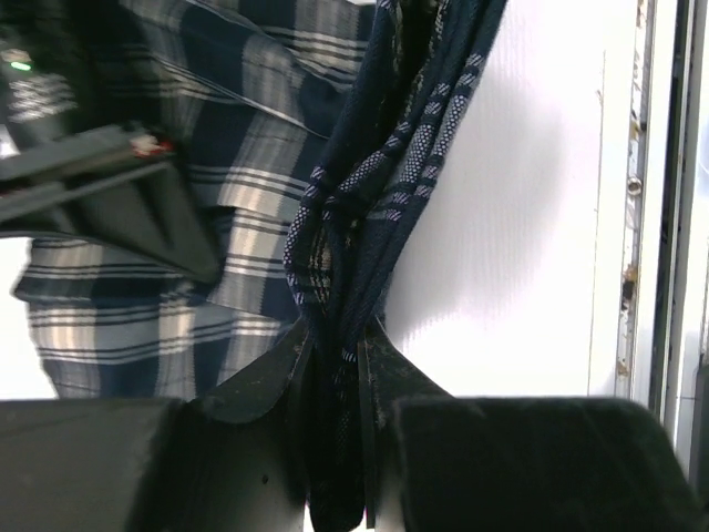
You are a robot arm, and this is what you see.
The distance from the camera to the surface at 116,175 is 22 centimeters.
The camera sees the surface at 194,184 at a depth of 24 centimeters.
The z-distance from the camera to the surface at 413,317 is 28 centimeters.
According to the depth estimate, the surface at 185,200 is 23 centimeters from the camera.
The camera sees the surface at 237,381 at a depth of 9 centimeters.
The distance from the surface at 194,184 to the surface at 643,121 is 25 centimeters.
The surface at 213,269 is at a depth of 24 centimeters.
